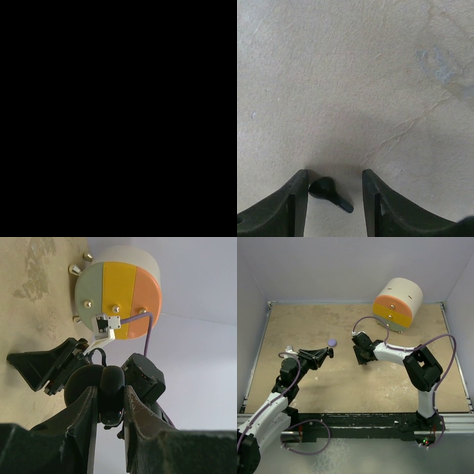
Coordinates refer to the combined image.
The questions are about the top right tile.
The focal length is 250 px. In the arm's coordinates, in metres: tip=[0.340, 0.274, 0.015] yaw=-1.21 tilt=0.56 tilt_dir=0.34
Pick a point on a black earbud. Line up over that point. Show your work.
Black earbud: at (328, 191)
Going straight down, the gripper lands at: (335, 172)
Offset right in the picture: about -0.005 m
Offset up in the picture: about -0.012 m
Picture right, in the arm's axes = (cos(yaw), sin(yaw)) = (cos(-1.21), sin(-1.21)) = (0.353, -0.936)
Picture up, in the arm's axes = (-sin(yaw), cos(yaw)) = (0.936, 0.353)
Move = offset right * picture right + offset up * picture up = -0.005 * (0.353, -0.936) + (-0.012) * (0.936, 0.353) = (-0.013, 0.000) m
New position = tip + move = (0.340, 0.274) + (-0.013, 0.000) = (0.327, 0.274) m
Distance to move = sqrt((-0.013)^2 + 0.000^2) = 0.013 m
Lined up to begin with (within 0.02 m)? 0.013 < 0.02, so yes
